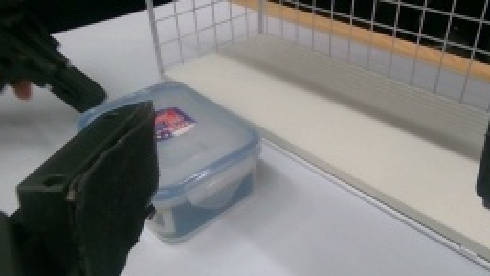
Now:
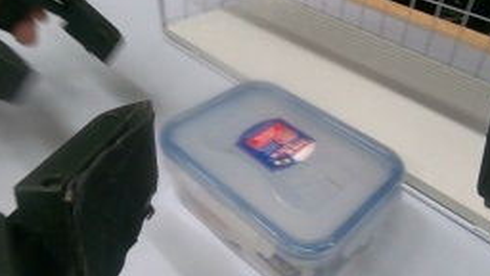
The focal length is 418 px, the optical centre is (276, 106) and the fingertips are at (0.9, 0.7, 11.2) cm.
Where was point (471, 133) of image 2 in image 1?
[457, 156]
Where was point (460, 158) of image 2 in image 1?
[445, 180]
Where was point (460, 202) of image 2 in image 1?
[445, 224]
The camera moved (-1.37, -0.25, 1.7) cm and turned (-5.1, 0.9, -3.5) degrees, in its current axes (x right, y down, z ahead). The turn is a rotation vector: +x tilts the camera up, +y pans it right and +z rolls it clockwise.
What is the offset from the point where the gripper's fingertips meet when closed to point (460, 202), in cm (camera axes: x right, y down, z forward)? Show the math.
In image 1: (445, 224)
Lens distortion: small
Without the rotation = (445, 224) rotated by (5.1, -0.9, 3.5) degrees = (428, 194)
Parallax in x = 428 - 460 = -32 px
Pixels from centre = 428 - 276 = 152 px
Depth = (focal length * move right - pixels from centre * move ahead) / parallax = (418 * (-1.37) - 152 * 1.7) / (-32) = (-572.66 - 258.4) / (-32) = -831.06 / (-32) = 26.0 cm
Right of the camera = (x - centre x) * depth / focal length = (460 - 276) * 26.0 / 418 = 11.4 cm
Down from the camera = (y - centre y) * depth / focal length = (202 - 106) * 26.0 / 418 = 6.0 cm
From the fingertips = (right, down, depth) - fingertips = (11.4, 6.0, 26.0) - (0.9, 0.7, 11.2) = (10.5, 5.3, 14.8) cm
Between the fingers? no
